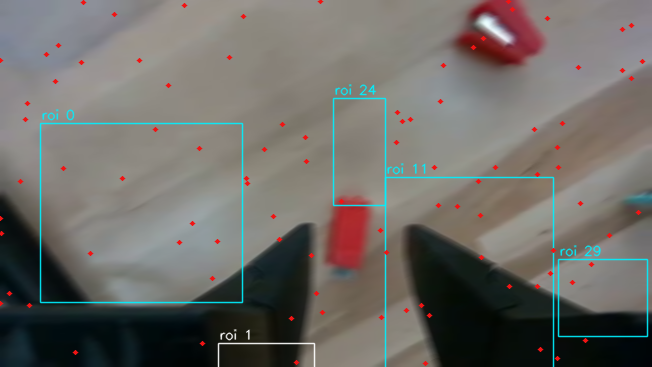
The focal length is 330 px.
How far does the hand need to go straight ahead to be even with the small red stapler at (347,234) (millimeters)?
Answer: 63 millimetres.
